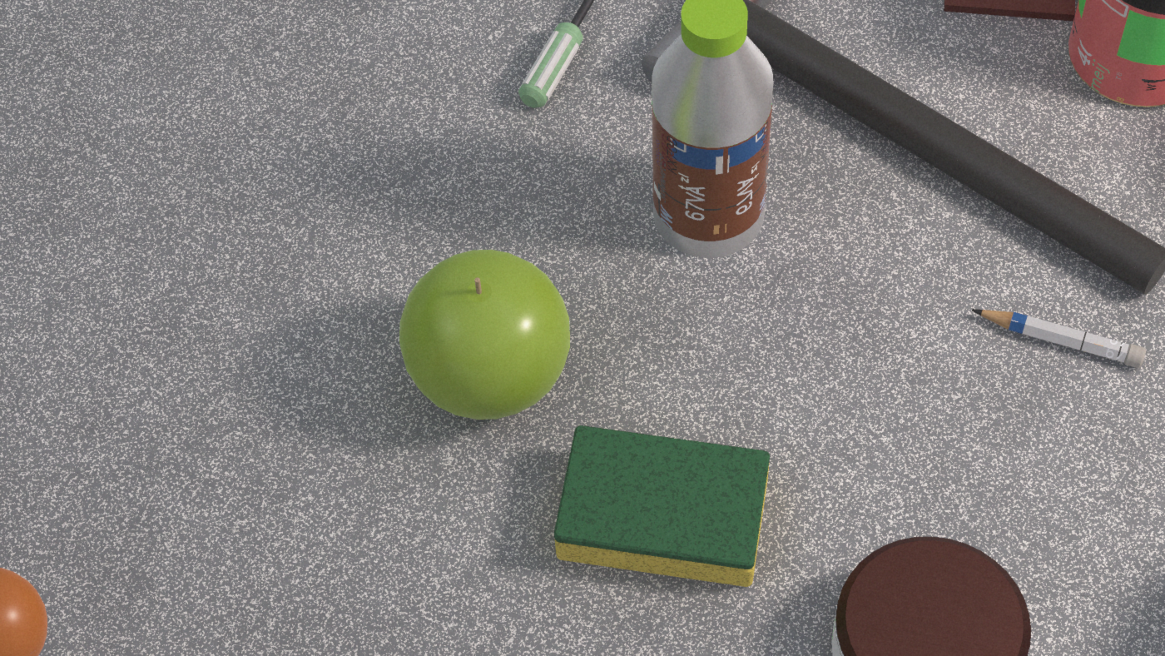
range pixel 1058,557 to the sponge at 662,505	7.3 inches
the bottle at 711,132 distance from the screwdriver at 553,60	6.5 inches
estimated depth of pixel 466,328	38.1 inches
